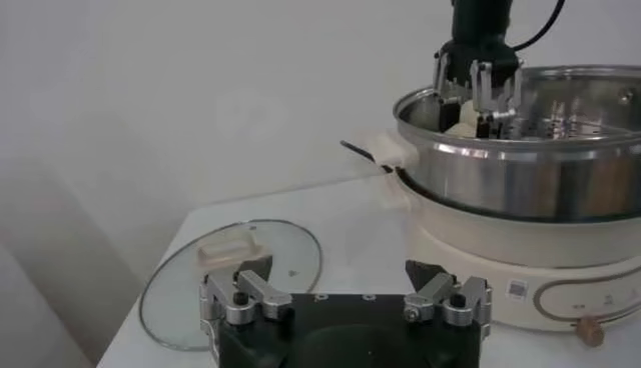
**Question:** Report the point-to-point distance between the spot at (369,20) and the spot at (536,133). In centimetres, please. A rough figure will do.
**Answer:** Taking depth into account, the spot at (369,20) and the spot at (536,133) are 34 cm apart.

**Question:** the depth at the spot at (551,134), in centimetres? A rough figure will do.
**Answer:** In camera coordinates, the spot at (551,134) has a depth of 45 cm.

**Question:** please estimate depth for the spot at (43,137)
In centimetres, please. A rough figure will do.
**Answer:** From the lens, the spot at (43,137) is about 65 cm away.

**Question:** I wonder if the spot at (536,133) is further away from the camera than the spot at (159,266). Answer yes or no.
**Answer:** No.

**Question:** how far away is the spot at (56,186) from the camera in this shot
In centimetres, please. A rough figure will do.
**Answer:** The z-distance from the camera to the spot at (56,186) is 69 cm.

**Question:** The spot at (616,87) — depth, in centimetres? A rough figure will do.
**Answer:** Along the camera's viewing axis, the spot at (616,87) is 39 cm out.

